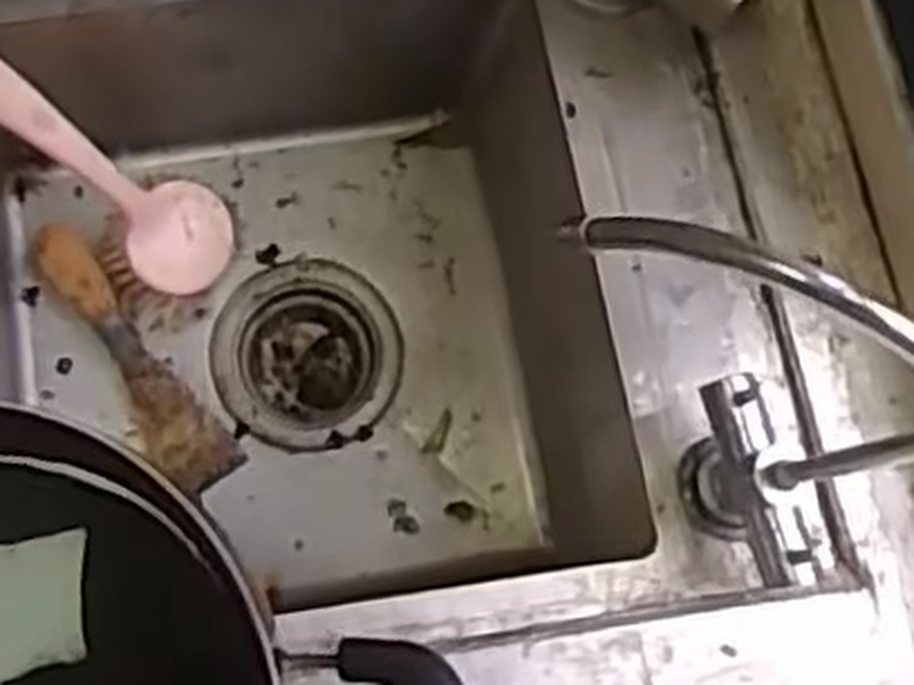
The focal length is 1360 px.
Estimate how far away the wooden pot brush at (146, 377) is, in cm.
78.3
